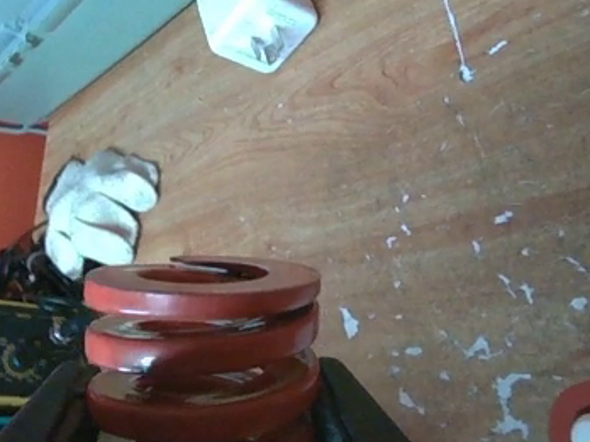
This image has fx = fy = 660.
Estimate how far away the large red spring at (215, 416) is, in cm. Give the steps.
Real size ≈ 2.6 cm
Endpoints: (94, 416), (307, 416)
Size in pixels = 307 − 94 = 213 px
Distance from the camera = focal length × real size ÷ size in pixels = 660 × 2.6 ÷ 213 = 8.1 cm
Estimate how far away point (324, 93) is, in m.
0.414
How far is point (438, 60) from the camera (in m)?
0.347
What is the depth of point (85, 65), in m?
0.679
